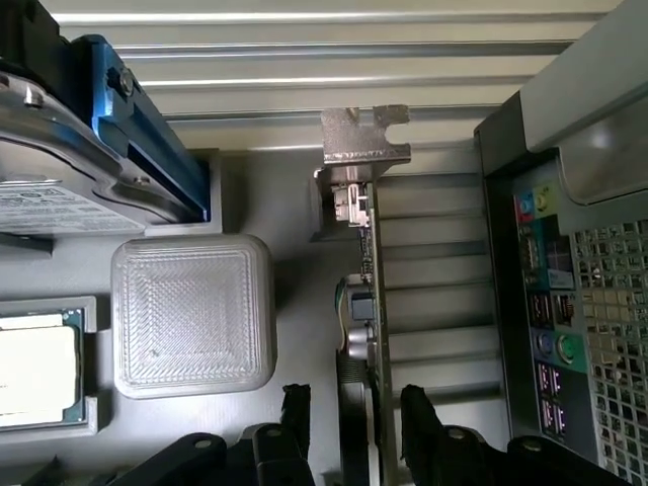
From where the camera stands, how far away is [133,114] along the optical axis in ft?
0.315

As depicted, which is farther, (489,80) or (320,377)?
(489,80)

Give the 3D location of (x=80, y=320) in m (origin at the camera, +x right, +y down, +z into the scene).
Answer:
(-0.116, 0.035, 0.189)

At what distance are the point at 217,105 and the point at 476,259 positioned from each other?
17.0 centimetres

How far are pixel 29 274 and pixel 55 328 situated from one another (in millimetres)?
36

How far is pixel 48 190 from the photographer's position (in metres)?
0.113

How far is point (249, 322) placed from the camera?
0.069 m

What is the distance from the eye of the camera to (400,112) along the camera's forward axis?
0.085 meters

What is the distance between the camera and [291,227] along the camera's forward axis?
21.4 centimetres

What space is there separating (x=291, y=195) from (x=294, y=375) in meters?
0.095

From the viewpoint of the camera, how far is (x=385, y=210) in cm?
22.5

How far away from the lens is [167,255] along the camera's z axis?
0.231 ft

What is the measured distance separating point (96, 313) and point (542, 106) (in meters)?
0.222

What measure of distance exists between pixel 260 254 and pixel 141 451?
177mm

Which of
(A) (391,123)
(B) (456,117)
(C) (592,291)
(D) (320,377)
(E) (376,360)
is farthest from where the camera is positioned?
(B) (456,117)

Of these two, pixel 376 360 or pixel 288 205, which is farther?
pixel 288 205

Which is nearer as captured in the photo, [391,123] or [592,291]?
[391,123]

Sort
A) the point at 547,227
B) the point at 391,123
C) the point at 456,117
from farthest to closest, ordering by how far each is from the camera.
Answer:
the point at 456,117 → the point at 547,227 → the point at 391,123

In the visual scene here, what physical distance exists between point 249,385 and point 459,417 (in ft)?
0.604

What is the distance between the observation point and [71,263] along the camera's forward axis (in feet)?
0.661

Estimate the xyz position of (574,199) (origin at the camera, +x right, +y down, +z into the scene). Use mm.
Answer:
(106, -20, 167)

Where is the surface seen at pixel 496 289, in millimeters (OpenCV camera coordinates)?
(91, 22, 208)

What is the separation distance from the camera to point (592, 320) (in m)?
0.162
